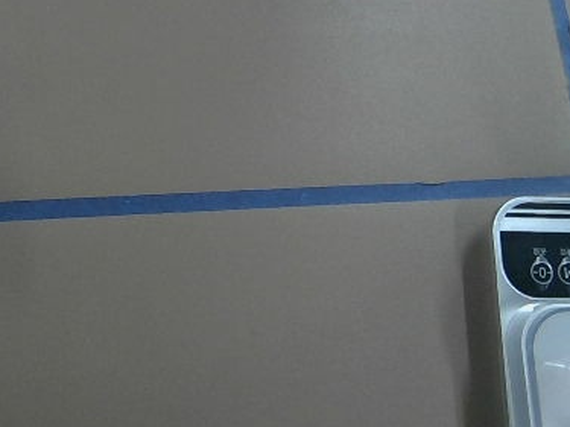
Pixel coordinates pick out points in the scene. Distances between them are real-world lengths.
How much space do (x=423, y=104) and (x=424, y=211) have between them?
0.199 ft

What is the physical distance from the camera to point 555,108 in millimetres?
411

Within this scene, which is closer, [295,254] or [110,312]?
[110,312]

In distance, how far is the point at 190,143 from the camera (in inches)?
14.38

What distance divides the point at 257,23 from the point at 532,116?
16.3 cm

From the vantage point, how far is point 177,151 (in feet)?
1.191

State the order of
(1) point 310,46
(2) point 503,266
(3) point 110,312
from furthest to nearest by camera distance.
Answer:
(1) point 310,46
(2) point 503,266
(3) point 110,312

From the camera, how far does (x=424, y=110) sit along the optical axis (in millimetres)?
395

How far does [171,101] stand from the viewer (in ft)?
1.204

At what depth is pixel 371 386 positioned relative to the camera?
36.1 centimetres

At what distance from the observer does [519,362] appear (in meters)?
0.345

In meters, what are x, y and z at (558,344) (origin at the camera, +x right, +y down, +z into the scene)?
(0.128, 0.061, 0.347)

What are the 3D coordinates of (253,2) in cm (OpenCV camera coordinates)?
(-1.8, -11.7, 38.7)

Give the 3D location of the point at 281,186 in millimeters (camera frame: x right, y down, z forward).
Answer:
(-2, -14, 371)

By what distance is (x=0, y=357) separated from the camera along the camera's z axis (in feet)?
1.078

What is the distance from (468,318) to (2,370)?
0.233 metres

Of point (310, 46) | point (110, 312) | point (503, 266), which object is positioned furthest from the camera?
point (310, 46)

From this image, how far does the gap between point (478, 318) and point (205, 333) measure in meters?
0.141

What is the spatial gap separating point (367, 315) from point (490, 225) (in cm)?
8.5

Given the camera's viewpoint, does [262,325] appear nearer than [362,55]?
Yes

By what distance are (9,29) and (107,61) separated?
53mm

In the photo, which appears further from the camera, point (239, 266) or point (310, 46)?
point (310, 46)

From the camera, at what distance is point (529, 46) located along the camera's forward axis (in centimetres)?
41.5
